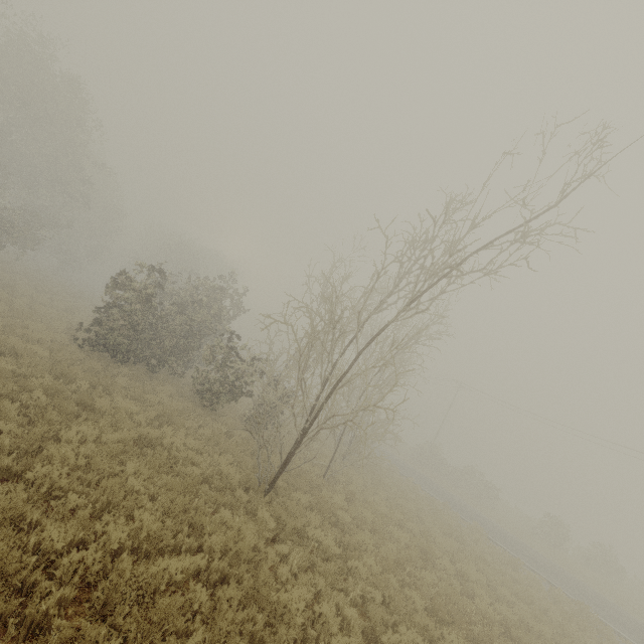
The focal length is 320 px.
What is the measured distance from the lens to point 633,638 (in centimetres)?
1417

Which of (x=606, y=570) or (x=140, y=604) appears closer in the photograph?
(x=140, y=604)

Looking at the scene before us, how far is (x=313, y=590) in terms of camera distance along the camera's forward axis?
6.50 metres

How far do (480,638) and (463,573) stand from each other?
12.2 ft

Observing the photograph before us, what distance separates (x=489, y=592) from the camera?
10.6 m

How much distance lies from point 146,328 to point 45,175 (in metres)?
21.1

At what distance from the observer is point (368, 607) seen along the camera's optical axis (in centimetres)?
680

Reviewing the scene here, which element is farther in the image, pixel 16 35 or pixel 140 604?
pixel 16 35

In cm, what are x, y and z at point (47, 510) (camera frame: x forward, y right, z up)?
(546, -465, -320)

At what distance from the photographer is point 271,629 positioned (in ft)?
16.0

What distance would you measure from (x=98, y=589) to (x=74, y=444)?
3901 millimetres

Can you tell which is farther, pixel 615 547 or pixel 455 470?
pixel 615 547

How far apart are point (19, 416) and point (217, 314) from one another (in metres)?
12.7

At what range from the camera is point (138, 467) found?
7.40 meters

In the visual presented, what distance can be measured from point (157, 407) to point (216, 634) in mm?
9007

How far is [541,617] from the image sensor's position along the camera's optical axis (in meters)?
10.5

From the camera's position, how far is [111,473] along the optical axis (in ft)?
22.5

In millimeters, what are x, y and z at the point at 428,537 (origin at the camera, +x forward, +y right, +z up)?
(12750, 4204, -8546)

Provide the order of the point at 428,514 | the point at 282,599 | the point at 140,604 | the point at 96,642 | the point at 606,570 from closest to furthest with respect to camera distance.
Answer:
the point at 96,642, the point at 140,604, the point at 282,599, the point at 428,514, the point at 606,570

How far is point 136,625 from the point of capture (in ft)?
12.9

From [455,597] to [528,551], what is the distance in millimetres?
17069

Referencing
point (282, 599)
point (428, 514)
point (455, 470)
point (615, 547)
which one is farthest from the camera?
point (615, 547)
